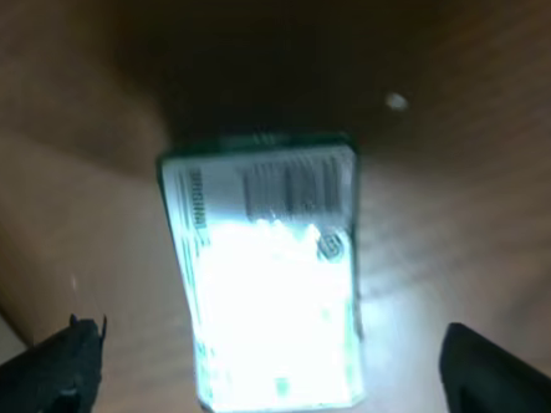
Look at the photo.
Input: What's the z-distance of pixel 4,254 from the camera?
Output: 15.1 centimeters
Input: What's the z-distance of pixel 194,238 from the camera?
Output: 11.3 centimeters
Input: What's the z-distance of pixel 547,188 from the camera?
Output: 13.6 centimeters
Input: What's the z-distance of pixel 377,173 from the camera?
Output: 13.6 centimeters
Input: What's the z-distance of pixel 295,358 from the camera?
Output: 12.6 centimeters
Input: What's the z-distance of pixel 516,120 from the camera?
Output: 13.0 centimeters
